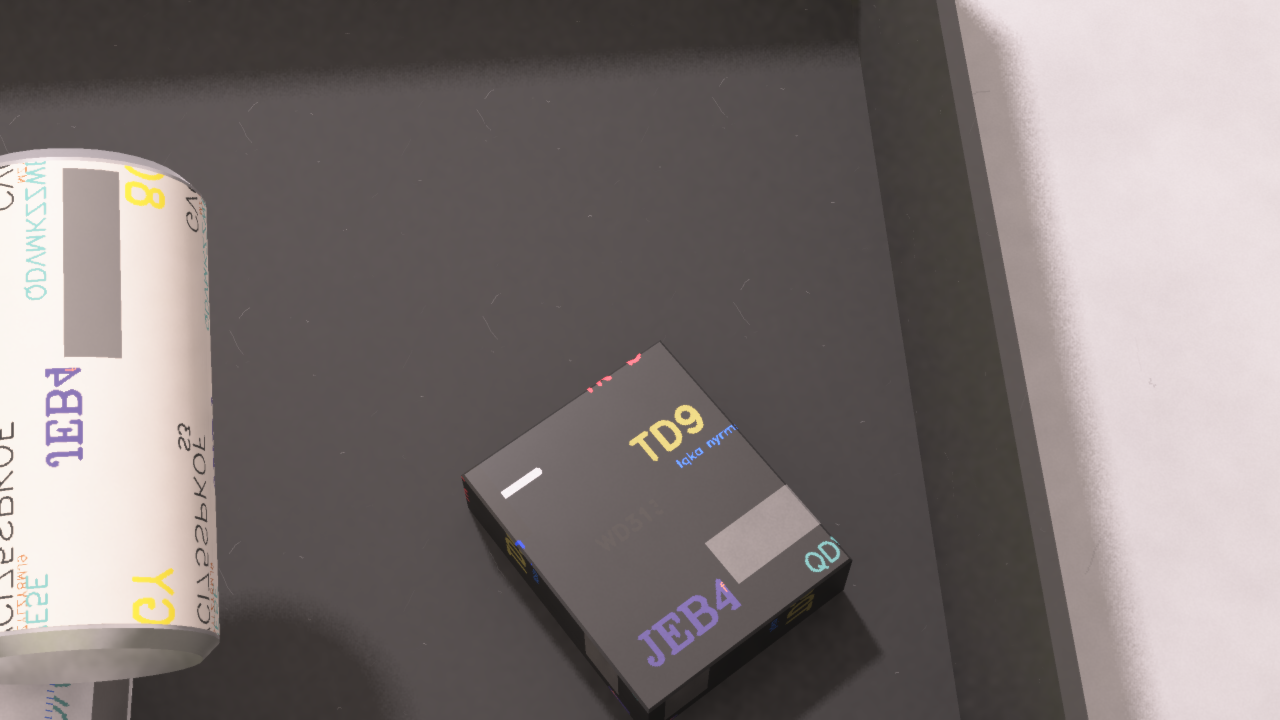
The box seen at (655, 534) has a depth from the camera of 20.4 inches.
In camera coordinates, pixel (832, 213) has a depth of 23.7 inches.
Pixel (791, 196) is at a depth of 23.8 inches.
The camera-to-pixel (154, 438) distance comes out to 16.4 inches.
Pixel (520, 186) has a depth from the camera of 23.9 inches.
